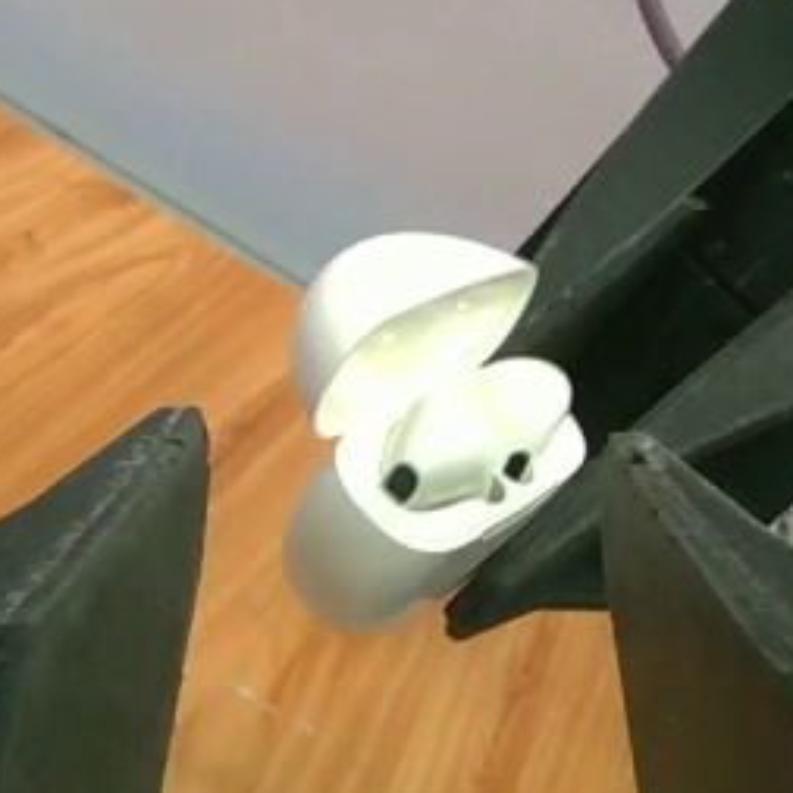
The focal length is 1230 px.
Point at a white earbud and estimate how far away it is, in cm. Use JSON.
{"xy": [477, 434], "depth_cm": 15.2}
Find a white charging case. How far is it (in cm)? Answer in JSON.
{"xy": [405, 315], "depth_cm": 15.1}
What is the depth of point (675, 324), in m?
0.232
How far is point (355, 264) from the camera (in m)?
0.153
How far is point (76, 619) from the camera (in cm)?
9.5
